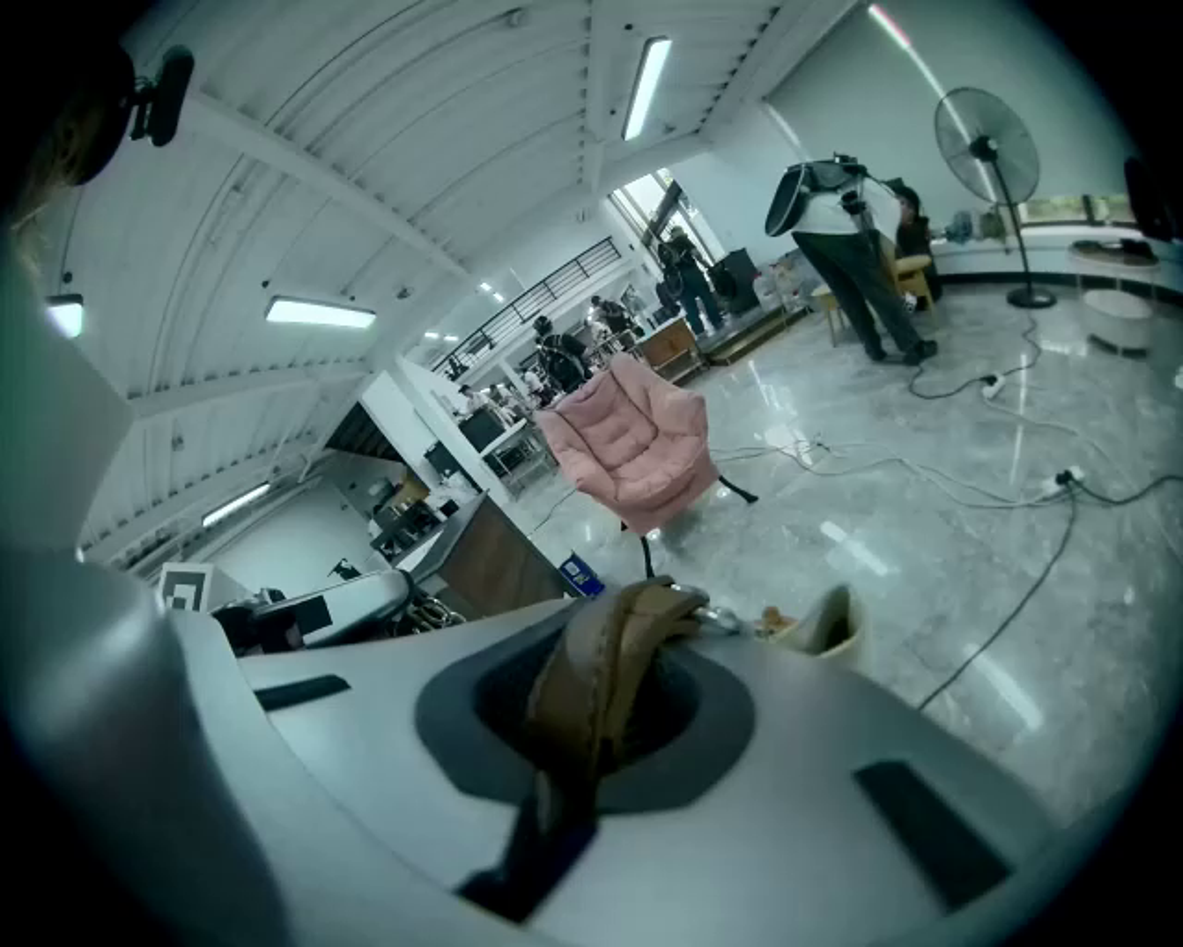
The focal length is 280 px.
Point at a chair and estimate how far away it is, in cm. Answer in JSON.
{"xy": [634, 442], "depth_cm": 138.8}
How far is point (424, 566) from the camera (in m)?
0.740
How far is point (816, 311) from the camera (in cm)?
252.0
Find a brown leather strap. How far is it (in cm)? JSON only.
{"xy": [607, 666], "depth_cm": 6.8}
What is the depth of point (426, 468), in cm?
390.7
